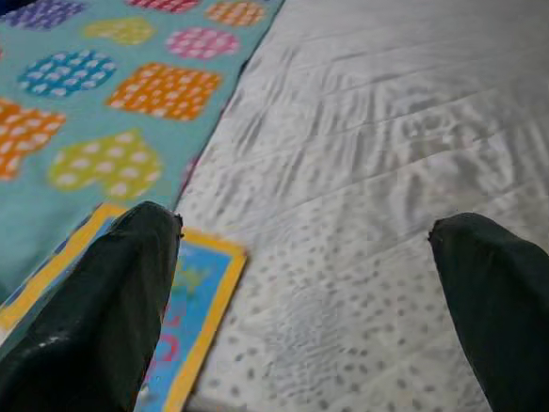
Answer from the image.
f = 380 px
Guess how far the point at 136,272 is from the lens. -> The point at 136,272 sits about 70 mm away.
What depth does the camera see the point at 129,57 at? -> 632 mm or so.
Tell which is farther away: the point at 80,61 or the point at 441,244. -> the point at 80,61
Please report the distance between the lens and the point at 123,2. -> Around 784 mm.
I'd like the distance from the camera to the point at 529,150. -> About 556 mm from the camera.
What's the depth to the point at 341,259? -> It's about 390 mm away.
